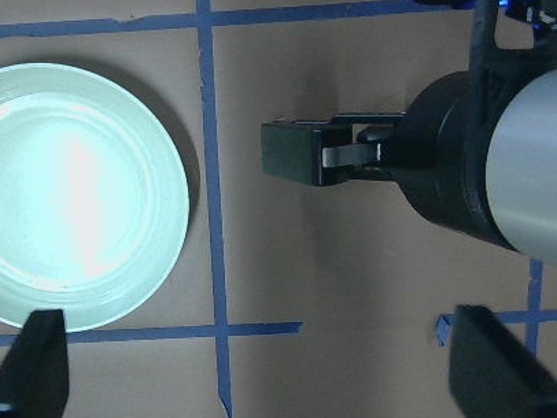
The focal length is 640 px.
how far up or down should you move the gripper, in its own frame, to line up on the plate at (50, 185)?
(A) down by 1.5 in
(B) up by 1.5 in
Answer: A
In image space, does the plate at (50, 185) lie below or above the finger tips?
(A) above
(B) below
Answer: A
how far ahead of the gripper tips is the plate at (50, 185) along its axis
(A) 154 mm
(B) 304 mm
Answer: B
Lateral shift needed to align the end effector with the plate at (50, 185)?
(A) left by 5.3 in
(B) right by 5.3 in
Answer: A
